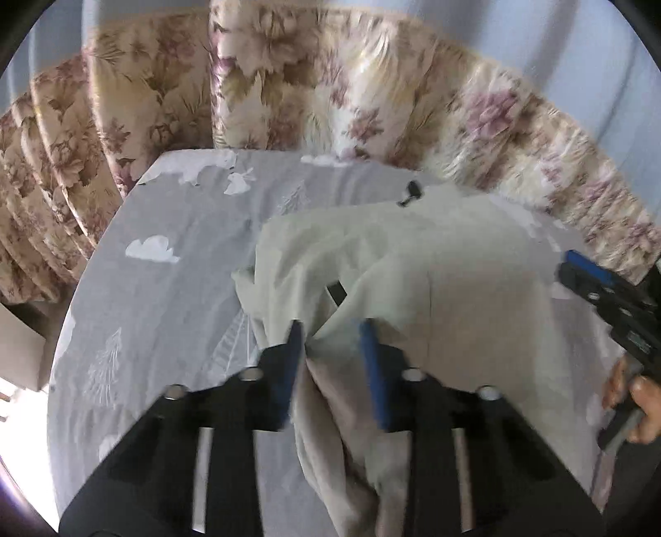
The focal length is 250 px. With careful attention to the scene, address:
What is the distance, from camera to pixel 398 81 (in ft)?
0.916

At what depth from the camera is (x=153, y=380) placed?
160 millimetres

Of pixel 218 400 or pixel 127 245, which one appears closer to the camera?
pixel 218 400

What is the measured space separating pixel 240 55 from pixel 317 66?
138 millimetres

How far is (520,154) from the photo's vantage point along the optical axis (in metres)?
0.438

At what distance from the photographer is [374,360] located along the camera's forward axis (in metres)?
0.086

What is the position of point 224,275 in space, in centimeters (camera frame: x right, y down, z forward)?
(-10.2, 1.0, 23.1)

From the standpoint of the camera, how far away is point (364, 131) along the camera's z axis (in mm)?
351

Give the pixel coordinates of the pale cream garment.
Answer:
[413, 264]

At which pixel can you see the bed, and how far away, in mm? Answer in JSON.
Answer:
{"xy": [165, 298], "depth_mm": 205}

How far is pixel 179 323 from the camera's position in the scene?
0.195 m

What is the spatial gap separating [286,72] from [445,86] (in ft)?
0.972

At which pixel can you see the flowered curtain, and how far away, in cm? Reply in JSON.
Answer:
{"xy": [372, 103], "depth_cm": 31.1}

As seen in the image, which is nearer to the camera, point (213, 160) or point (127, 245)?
point (127, 245)

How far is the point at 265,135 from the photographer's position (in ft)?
1.294

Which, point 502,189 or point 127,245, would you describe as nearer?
point 127,245

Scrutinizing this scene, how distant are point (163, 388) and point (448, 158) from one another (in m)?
0.589

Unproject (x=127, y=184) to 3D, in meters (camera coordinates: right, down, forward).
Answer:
(-0.348, -0.138, 0.318)

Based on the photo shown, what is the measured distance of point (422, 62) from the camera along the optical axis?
0.272 m

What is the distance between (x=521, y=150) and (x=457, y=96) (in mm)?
222
